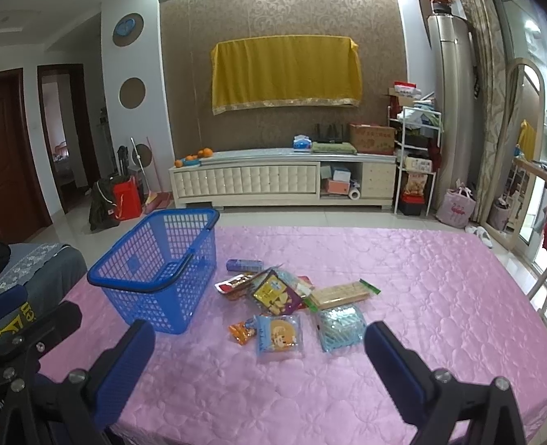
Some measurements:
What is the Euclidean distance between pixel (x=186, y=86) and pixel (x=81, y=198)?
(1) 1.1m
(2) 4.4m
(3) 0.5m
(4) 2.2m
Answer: (4) 2.2m
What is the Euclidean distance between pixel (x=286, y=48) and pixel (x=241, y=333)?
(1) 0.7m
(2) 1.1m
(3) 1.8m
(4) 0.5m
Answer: (3) 1.8m
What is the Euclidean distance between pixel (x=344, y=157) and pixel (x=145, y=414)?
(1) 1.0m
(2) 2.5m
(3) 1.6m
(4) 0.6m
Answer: (3) 1.6m
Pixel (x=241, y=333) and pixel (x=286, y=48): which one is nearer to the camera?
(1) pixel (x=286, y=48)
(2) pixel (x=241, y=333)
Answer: (2) pixel (x=241, y=333)
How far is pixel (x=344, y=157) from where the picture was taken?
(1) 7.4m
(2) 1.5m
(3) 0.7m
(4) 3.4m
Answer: (2) 1.5m
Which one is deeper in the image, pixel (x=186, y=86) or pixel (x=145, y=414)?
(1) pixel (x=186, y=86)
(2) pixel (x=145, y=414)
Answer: (1) pixel (x=186, y=86)
